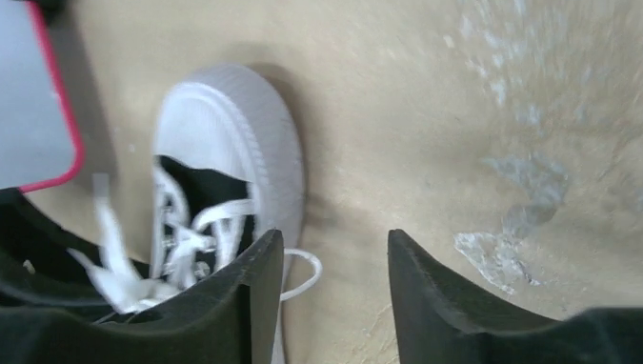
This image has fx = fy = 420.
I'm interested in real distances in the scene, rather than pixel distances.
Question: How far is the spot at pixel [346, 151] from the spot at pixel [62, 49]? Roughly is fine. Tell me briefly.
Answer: roughly 281 millimeters

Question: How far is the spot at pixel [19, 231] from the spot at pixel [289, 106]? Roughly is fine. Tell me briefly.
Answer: roughly 194 millimeters

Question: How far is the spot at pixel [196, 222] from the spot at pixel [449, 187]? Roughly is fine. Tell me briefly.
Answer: roughly 123 millimeters

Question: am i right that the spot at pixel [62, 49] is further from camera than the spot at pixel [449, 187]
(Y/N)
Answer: Y.

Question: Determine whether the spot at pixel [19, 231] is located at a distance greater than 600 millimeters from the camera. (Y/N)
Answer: N.

